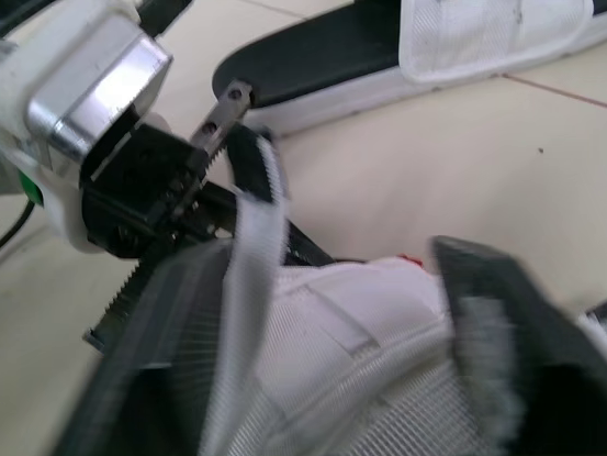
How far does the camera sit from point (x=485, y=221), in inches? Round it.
About 8 inches.
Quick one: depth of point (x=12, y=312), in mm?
About 234 millimeters.
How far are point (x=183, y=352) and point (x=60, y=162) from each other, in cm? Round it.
About 7 centimeters.
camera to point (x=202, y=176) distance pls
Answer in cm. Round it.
About 16 centimeters.
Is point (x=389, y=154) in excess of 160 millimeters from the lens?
Yes.
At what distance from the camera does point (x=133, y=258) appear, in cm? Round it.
About 17 centimeters.
